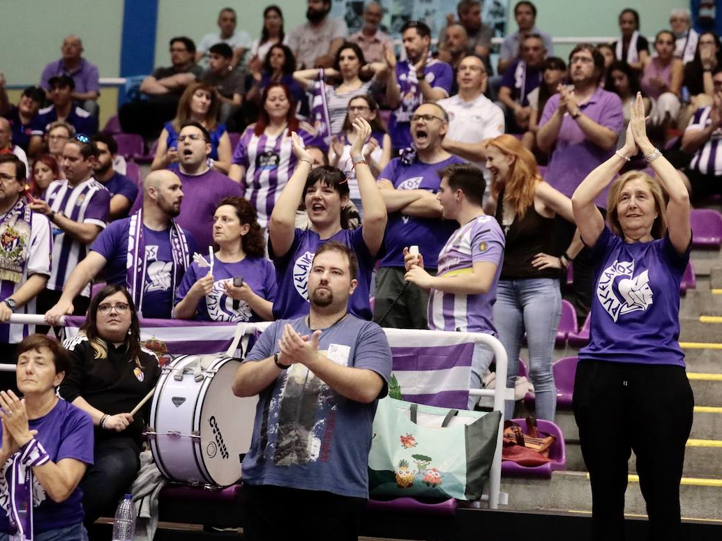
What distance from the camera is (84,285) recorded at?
12695 mm

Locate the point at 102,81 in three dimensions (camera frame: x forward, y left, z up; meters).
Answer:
(23.43, 2.56, 1.87)

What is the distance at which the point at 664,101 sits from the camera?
62.2ft

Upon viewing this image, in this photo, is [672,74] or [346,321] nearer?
[346,321]

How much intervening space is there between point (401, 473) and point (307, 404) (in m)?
1.90

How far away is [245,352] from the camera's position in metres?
11.4

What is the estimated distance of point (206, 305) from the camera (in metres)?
12.5

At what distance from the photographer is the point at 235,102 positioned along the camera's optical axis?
19753 mm

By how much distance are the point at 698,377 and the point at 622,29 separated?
9.20 metres

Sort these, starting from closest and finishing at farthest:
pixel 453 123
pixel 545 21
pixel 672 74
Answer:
pixel 453 123 → pixel 672 74 → pixel 545 21

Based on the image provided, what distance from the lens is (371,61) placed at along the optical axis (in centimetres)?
2183

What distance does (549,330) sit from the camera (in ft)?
39.4

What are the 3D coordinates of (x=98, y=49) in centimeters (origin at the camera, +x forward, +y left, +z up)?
(2869, 318, 268)

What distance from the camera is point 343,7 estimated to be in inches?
1069

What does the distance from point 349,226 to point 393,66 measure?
17.2 ft

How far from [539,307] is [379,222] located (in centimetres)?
210

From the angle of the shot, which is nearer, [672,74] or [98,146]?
[98,146]

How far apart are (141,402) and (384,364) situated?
2677 mm

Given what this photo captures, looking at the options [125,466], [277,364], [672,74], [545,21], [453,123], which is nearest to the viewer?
[277,364]

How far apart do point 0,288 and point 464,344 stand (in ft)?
11.7

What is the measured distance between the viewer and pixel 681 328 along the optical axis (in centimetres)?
1419

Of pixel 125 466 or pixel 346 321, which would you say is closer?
pixel 346 321

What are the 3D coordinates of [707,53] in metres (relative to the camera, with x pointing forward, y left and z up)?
(19.69, -2.89, 1.81)
